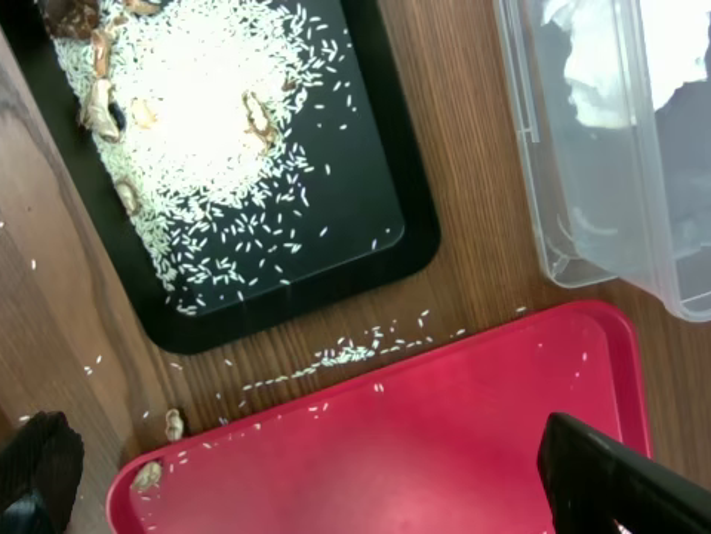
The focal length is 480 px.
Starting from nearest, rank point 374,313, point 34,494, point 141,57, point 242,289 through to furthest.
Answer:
point 34,494 → point 141,57 → point 242,289 → point 374,313

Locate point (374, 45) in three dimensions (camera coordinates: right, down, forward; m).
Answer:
(0.011, -0.132, 0.289)

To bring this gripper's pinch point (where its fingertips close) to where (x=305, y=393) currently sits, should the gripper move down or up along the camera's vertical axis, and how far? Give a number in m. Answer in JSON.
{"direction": "down", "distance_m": 0.059}

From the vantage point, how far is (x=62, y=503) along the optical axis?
85mm

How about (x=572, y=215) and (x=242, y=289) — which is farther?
(x=572, y=215)

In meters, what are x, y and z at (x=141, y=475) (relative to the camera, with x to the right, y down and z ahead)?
(-0.157, 0.153, 0.338)

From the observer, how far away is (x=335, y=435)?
1.190 ft

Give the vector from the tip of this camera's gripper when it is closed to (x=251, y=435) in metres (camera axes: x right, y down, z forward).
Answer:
(-0.067, 0.090, 0.254)

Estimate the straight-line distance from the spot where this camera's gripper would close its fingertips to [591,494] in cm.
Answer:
5.0

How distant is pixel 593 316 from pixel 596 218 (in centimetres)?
8.8

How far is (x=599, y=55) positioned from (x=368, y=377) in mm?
247

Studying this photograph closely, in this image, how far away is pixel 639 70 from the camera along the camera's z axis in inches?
9.06

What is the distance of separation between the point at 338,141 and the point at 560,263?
183 mm

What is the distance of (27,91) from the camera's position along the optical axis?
26.6 cm

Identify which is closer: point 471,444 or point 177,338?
point 177,338

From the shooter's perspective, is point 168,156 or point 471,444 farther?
point 471,444

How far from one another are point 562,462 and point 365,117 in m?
0.254

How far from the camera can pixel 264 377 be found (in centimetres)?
34.0

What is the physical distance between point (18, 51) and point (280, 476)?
326 millimetres

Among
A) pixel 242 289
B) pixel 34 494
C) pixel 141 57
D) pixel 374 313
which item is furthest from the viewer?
pixel 374 313

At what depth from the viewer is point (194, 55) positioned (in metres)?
0.278

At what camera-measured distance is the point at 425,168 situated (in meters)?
0.326

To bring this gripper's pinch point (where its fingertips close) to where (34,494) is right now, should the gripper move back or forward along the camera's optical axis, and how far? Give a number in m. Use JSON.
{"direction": "back", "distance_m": 0.018}

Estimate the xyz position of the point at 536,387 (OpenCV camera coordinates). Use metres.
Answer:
(0.139, 0.094, 0.386)

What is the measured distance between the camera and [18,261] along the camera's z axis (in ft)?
0.942

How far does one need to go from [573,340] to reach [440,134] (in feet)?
0.621

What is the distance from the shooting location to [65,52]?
0.262 m
